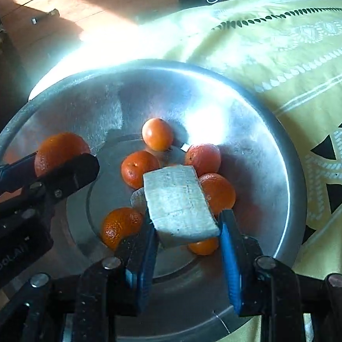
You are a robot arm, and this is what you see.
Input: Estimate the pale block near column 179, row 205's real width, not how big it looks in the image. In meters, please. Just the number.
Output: 0.030
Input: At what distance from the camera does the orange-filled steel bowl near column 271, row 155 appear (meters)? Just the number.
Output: 0.211
